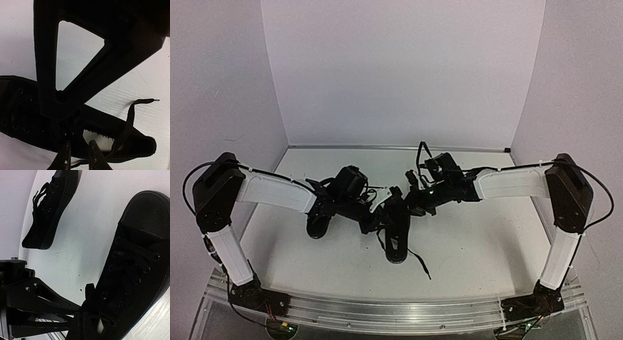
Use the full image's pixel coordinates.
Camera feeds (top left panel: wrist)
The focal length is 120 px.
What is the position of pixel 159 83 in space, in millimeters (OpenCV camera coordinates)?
(166, -3, 233)

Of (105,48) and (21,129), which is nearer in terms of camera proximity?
(105,48)

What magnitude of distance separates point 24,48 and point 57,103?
0.197 metres

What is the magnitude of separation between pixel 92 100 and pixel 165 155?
18.7 centimetres

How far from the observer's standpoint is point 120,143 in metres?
0.117

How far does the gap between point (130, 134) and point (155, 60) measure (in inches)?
8.28

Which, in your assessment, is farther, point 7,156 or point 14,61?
point 14,61

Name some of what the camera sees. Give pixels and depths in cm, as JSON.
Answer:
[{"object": "top eyelets", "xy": [66, 134], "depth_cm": 11.4}]

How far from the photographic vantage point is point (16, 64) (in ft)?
0.647

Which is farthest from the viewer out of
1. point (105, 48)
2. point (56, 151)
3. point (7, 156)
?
point (7, 156)

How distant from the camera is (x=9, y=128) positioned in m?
0.119

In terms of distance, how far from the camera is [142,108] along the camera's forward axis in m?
0.204

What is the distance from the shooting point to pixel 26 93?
0.469 ft

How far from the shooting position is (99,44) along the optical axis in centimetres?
24.3

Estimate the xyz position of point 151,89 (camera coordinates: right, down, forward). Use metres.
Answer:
(0.138, 0.010, 0.223)

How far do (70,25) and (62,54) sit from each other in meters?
0.087

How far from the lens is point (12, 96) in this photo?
0.132 m

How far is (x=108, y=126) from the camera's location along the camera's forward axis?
13.7cm
